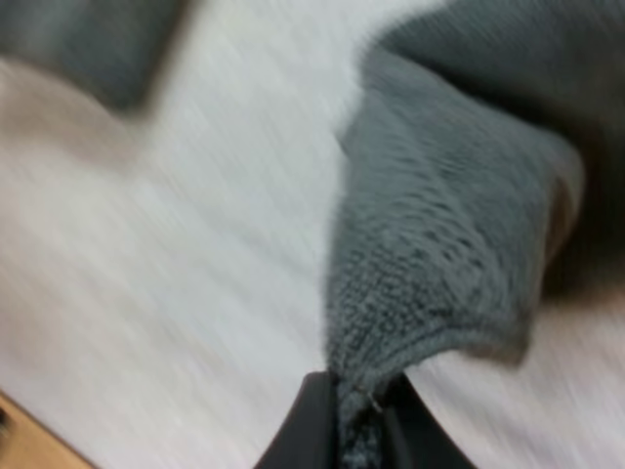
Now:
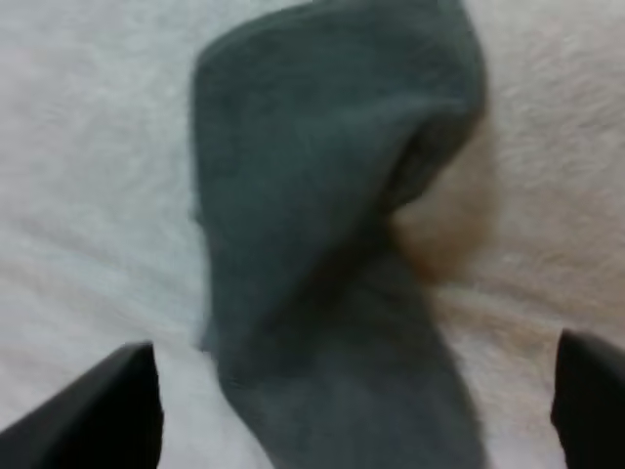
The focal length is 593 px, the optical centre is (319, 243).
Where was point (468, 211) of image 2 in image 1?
out of view
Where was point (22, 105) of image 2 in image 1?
[267, 99]
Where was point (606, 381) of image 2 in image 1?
on the gripper
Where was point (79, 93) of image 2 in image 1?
[328, 93]
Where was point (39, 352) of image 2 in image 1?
[253, 355]
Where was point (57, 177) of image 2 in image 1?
[292, 181]
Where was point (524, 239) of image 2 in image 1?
out of view
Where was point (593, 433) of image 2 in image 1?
on the gripper
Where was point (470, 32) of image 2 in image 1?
out of view
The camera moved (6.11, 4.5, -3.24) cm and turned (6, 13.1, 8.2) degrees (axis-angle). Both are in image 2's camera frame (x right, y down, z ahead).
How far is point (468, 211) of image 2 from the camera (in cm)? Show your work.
Same point in image 1: out of view, so can't triangulate
Estimated depth ≈ 31.2 cm
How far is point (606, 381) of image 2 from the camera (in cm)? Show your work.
Same point in image 1: it moves with the camera, so can't triangulate
Estimated depth ≈ 9.2 cm
